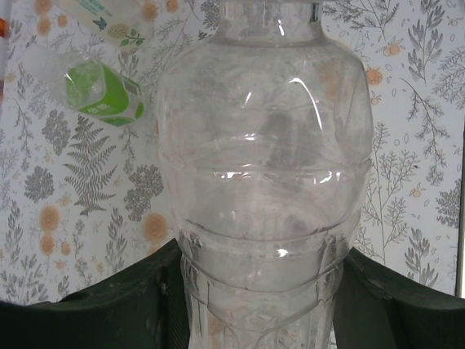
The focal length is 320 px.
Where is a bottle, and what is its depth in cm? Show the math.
Location: (80, 82)
Opposite edges: (73, 108), (95, 59)
Span in the image = sqrt((95 - 73)^2 + (108 - 59)^2) = 54 px
True span ≈ 6.1 cm
Distance = focal length * true span / span in the image = 320 * 6.1 / 54 = 36.1 cm
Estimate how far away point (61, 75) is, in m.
0.34
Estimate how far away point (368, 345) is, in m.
0.09
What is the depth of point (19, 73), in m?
0.54
